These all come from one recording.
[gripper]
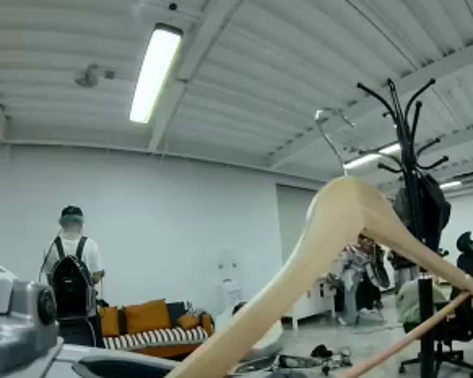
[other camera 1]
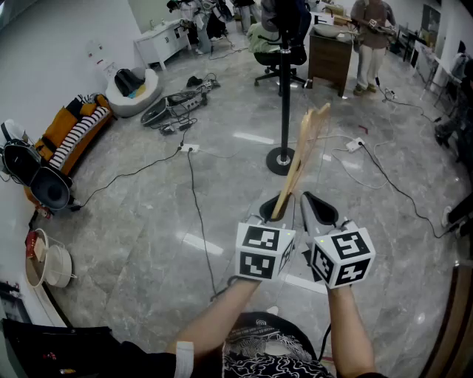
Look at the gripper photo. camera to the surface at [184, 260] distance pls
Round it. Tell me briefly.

Estimated at 11 feet.

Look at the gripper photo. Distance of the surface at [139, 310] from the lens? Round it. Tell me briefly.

Roughly 9 feet.

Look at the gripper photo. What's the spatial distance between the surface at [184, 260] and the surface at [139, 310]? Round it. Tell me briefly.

roughly 3 feet

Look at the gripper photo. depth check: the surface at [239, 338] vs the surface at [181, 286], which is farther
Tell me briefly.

The surface at [181, 286], I'd say.

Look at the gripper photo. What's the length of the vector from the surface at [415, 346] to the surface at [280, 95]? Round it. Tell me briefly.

Looks like 11 feet.

